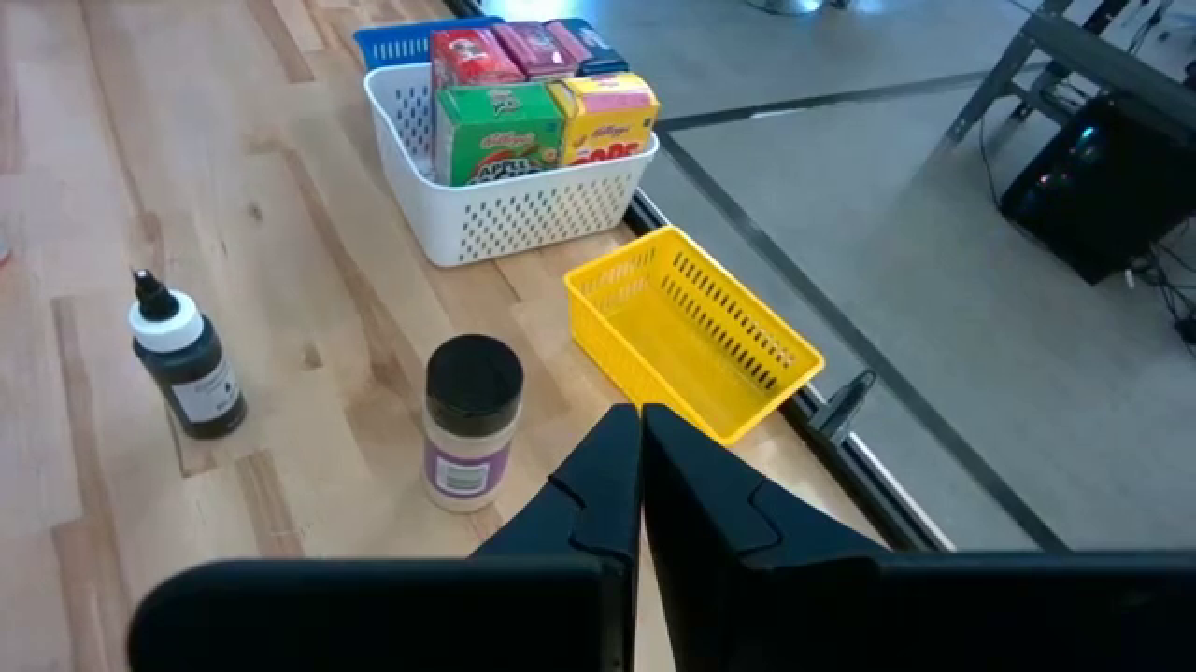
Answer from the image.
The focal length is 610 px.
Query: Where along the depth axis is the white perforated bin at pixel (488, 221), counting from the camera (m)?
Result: Approx. 0.425 metres.
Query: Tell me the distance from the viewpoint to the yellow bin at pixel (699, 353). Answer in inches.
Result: Approx. 17.9 inches.
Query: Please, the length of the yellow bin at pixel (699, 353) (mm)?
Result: Approx. 161 millimetres.
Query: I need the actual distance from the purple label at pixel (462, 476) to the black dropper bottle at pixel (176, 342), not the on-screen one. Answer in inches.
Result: Approx. 5.8 inches.
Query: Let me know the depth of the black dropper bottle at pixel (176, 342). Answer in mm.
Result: Approx. 280 millimetres.
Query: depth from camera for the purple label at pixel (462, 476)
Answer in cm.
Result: Approx. 31.8 centimetres.
